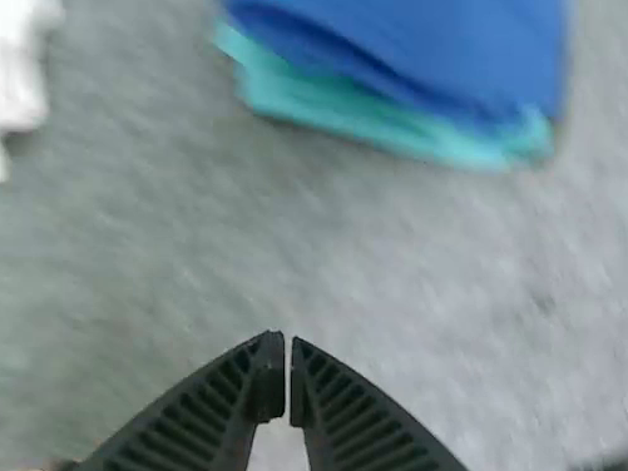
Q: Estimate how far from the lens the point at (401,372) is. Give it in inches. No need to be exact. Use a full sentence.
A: The point at (401,372) sits 12 in from the camera.
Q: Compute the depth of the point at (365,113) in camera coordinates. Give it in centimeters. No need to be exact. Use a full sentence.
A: Measured from the camera, the point at (365,113) is 26 cm away.
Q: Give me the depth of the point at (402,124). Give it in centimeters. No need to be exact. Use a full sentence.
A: The distance from the camera to the point at (402,124) is 26 cm.
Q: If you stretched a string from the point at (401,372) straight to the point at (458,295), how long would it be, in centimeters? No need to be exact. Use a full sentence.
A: In the real scene, the point at (401,372) and the point at (458,295) are separated by 5 cm, point to point.
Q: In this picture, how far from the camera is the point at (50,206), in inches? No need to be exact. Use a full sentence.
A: Along the camera's viewing axis, the point at (50,206) is 10 in out.
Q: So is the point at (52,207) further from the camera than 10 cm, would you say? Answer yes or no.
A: Yes.
